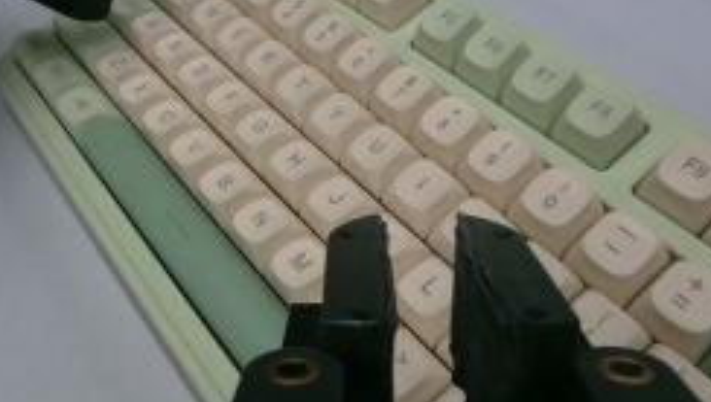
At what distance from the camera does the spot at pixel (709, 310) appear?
about 131 millimeters

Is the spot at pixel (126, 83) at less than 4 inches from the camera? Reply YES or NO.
NO

